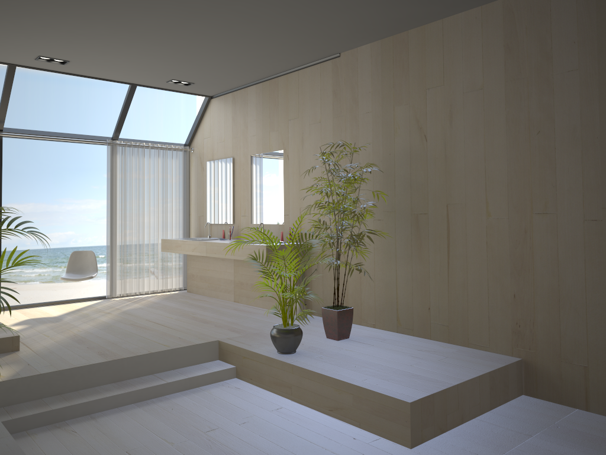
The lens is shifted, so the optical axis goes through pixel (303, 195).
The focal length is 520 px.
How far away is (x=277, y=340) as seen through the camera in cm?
404

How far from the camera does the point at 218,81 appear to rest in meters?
6.51

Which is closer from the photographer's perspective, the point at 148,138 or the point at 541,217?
the point at 541,217

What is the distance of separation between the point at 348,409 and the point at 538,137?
236cm

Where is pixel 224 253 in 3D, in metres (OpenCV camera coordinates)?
(-0.90, 0.66, 6.04)

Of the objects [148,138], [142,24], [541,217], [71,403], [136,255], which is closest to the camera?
[71,403]

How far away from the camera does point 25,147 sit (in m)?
15.5

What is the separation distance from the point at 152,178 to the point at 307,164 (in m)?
2.62

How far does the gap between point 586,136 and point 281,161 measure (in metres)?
3.36

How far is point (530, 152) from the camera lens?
3894mm

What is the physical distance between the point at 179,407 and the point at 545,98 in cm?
345

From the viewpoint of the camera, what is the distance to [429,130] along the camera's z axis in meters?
4.57

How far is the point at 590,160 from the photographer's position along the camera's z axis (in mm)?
3580

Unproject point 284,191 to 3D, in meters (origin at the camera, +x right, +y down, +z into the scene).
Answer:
(-0.21, -0.06, 6.07)

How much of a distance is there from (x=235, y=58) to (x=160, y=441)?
3811 mm

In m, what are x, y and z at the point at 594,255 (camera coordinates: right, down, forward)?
(1.98, 0.40, 3.55)

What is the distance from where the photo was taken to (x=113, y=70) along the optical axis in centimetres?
599

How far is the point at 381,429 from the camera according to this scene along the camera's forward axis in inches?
125

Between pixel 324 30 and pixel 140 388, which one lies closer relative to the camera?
pixel 140 388

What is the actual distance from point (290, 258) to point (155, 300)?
3.44m

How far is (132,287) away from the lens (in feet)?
23.0

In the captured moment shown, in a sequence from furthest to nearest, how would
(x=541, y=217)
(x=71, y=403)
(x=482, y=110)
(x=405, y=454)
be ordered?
1. (x=482, y=110)
2. (x=541, y=217)
3. (x=71, y=403)
4. (x=405, y=454)

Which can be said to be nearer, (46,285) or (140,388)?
(140,388)
